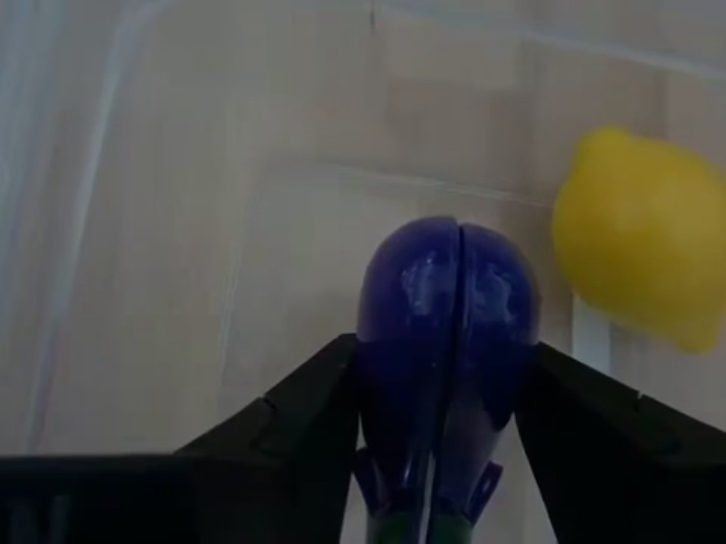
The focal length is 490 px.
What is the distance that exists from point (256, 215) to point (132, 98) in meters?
0.05

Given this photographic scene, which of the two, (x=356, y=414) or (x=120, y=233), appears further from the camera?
(x=120, y=233)

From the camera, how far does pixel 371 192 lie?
5.63 inches

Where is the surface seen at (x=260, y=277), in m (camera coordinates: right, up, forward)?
(-0.028, -0.002, 0.138)

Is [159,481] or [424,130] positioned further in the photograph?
[424,130]

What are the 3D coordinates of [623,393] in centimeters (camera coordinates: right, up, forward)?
(4.0, -1.9, 7.3)

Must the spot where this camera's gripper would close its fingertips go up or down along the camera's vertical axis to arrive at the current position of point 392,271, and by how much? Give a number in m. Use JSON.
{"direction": "up", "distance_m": 0.020}

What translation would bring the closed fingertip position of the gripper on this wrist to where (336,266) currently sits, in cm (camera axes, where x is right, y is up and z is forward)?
(-2.4, 2.2, 3.1)

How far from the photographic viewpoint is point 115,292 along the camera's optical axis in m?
0.14

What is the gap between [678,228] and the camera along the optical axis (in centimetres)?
10.4

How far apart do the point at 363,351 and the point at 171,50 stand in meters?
0.11

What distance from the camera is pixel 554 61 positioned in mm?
152

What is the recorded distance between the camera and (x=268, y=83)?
14.5 centimetres

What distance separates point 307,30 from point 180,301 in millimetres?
87

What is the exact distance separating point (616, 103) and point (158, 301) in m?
0.15

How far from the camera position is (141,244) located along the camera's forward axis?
13.7 cm

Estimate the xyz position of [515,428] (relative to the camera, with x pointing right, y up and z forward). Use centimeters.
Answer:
(4.3, -4.5, 13.7)

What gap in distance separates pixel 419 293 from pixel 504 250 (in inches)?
0.65

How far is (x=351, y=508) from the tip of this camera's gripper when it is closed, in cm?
5.2

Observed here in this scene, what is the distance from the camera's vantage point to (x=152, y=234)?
0.451 ft

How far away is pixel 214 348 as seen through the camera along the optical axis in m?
0.14

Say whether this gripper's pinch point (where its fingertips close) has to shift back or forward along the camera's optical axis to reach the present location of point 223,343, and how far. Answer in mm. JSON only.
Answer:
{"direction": "forward", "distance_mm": 27}

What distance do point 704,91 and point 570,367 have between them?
0.425 feet

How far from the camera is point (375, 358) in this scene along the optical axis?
8.3 centimetres

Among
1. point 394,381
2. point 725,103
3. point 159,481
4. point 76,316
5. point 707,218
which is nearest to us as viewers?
point 159,481

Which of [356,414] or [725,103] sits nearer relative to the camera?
[356,414]

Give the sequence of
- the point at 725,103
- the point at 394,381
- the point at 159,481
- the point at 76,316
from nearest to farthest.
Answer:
1. the point at 159,481
2. the point at 394,381
3. the point at 76,316
4. the point at 725,103
